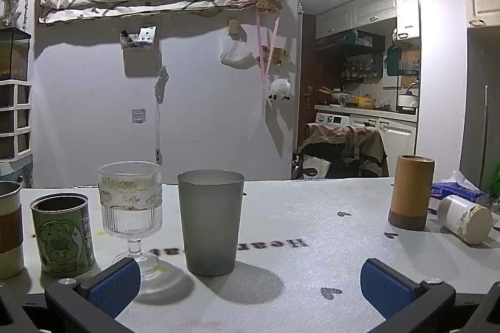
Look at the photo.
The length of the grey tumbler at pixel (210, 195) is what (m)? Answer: 0.126 metres
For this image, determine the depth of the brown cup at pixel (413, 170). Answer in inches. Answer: 19.7 inches
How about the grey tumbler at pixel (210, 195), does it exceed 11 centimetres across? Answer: no
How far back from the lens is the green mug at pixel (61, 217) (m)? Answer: 0.320 metres
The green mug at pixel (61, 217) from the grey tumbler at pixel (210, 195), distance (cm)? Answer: 16.7 centimetres
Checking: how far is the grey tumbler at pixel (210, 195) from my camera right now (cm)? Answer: 34.5 centimetres
